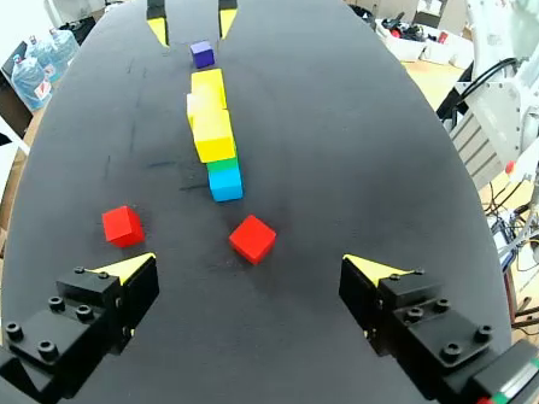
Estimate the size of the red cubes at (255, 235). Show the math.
True size ≈ 3.6 cm
Endpoints: (240, 255), (265, 223)
Apparent size = √((265 − 240)² + (255 − 223)²) = 41 px
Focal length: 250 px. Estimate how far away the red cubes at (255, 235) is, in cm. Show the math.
Depth = focal length × true size / apparent size = 250 × 3.6 / 41 = 22.0 cm
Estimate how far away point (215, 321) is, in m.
0.200
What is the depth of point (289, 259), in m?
0.230
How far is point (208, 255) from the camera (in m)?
0.235
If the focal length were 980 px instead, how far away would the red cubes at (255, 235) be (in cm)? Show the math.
Depth = focal length × true size / apparent size = 980 × 3.6 / 41 = 86.0 cm
